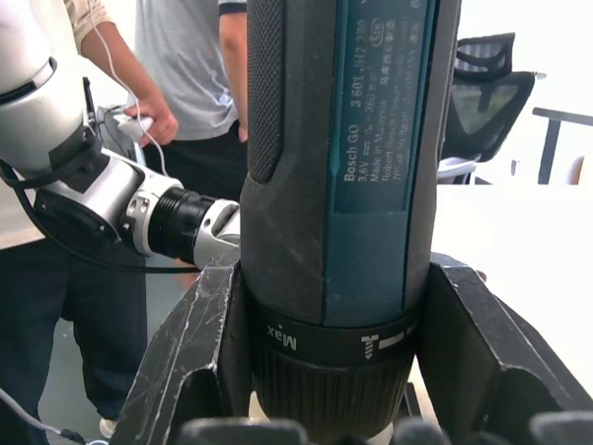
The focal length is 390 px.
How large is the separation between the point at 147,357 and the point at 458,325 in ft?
0.17

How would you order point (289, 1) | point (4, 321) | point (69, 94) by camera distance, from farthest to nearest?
point (4, 321) > point (69, 94) > point (289, 1)

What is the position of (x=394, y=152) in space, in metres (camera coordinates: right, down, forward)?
(0.016, -0.011, 0.062)

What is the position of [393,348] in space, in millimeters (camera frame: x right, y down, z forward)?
(19, 25, 76)

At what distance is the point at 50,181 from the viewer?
0.881 feet

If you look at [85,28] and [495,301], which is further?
[85,28]

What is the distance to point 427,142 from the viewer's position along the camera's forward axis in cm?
6.3

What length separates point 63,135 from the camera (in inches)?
10.29

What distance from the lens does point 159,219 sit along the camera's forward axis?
0.28 metres

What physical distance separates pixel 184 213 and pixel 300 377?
224 millimetres

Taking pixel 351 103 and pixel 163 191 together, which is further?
pixel 163 191

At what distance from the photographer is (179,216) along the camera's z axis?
0.28 meters

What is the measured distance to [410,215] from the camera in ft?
0.22

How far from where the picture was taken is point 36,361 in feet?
2.13

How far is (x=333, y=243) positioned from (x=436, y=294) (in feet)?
0.09

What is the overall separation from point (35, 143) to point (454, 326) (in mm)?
279

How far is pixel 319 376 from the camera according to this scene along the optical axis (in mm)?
76
